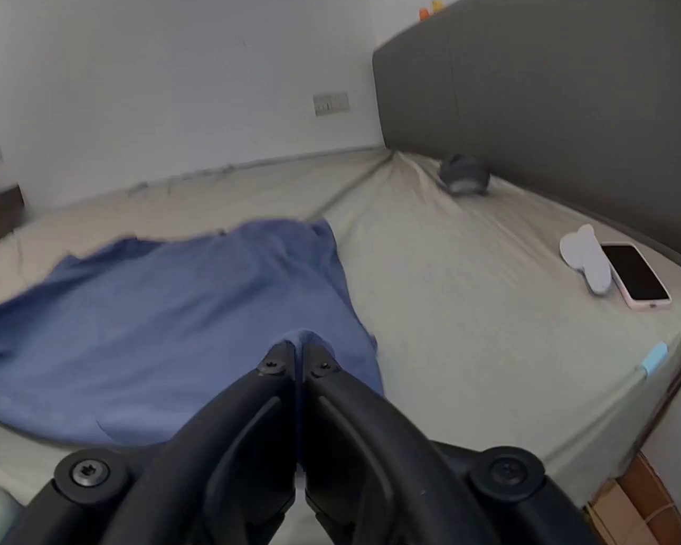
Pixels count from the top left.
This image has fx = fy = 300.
Camera distance of the spot at <419, 387>? Tell me briefly.
Approximately 0.240 m.
Camera distance of the spot at <116, 1>? Tell me briefly.
Approximately 0.767 m.
Camera distance of the spot at <325, 241>? Tell me briefly.
Approximately 0.448 m.
